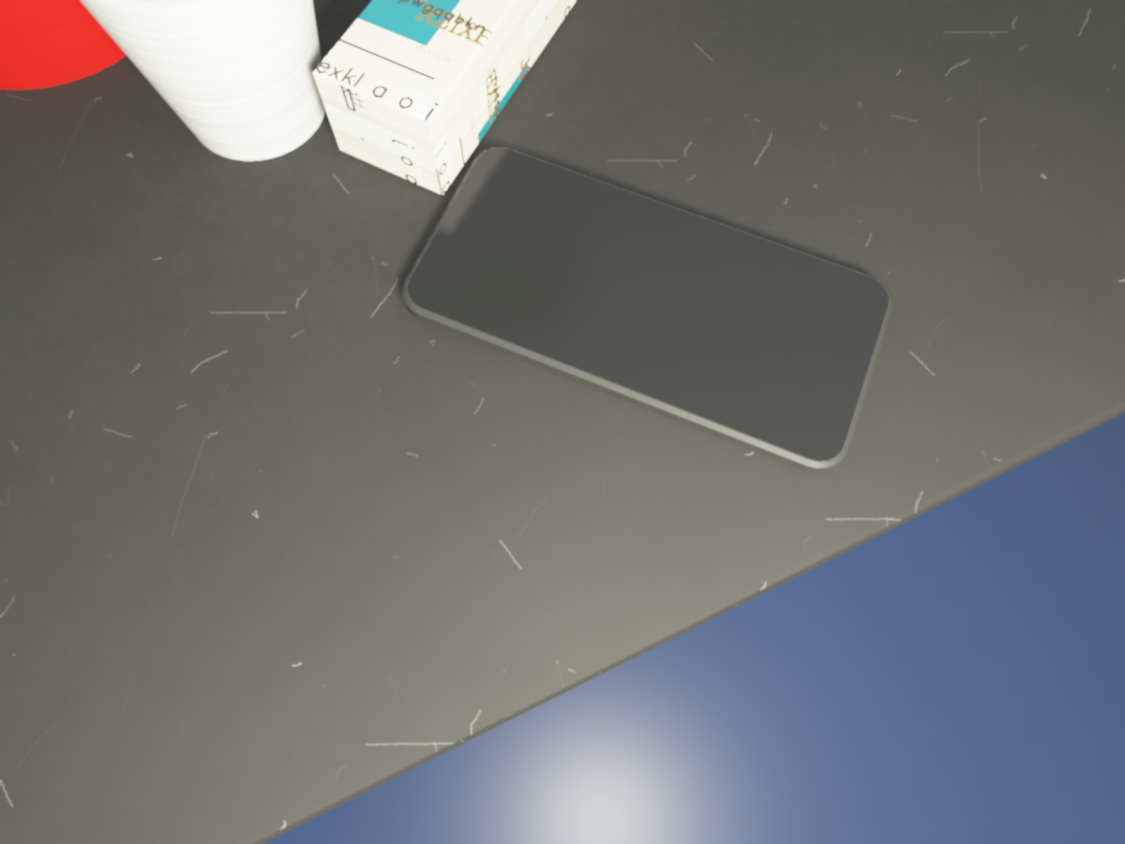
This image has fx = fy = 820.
| distant one of the surface at (984, 66), the surface at (826, 440) | The surface at (984, 66). |
| camera depth of the surface at (892, 401) | 27.9 cm. |
| distance from camera to the surface at (1076, 173) | 31.6 cm. |
| the surface at (915, 827) depth | 89.9 cm. |
| camera range to the surface at (138, 289) | 29.2 cm. |
| viewer distance to the surface at (727, 474) | 26.9 cm. |
| straight-line distance the surface at (138, 289) to the surface at (826, 440) | 24.4 cm. |
| the surface at (892, 401) to the surface at (915, 827) dist | 81.5 cm. |
